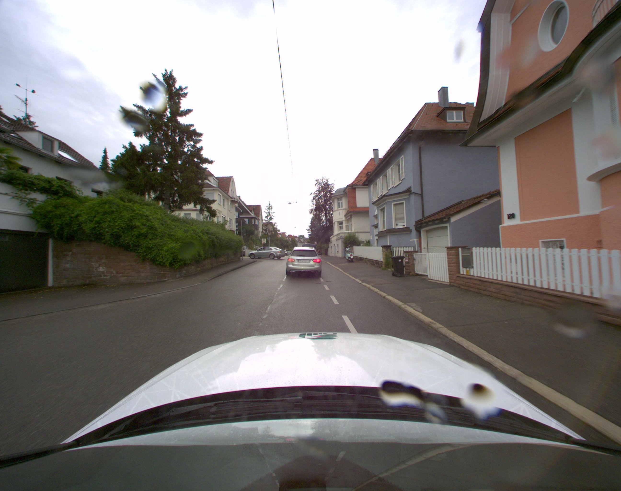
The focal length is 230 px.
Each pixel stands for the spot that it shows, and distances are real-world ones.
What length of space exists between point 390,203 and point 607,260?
1203 cm

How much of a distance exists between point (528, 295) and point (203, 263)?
13958mm

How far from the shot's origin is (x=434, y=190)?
14.0 metres

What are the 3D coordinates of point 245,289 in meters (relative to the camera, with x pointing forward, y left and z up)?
(7.94, 2.35, -1.53)

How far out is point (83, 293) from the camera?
7.83 m

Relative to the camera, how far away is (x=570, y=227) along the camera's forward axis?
5.85 m

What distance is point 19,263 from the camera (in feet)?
30.6

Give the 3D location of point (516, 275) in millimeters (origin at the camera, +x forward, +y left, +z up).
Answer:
(5388, -4685, -721)

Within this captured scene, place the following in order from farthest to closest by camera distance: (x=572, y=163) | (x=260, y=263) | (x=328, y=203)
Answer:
(x=328, y=203) → (x=260, y=263) → (x=572, y=163)

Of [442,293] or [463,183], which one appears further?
[463,183]

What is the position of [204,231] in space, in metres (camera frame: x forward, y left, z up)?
(13.00, 6.17, 0.68)

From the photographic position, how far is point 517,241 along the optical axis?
24.0 feet

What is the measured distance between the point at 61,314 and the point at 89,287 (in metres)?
4.81

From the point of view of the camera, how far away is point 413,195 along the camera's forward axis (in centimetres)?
1402

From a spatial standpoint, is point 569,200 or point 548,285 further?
point 569,200

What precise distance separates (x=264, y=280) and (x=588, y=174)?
1000cm

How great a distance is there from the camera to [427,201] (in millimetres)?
13924

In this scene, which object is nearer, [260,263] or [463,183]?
[463,183]

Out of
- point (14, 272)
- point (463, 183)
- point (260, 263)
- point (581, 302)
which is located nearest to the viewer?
point (581, 302)

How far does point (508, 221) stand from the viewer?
7.67 m

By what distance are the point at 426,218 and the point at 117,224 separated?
51.0 ft

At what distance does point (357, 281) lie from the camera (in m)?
9.77

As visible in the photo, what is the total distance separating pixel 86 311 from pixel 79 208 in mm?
7122
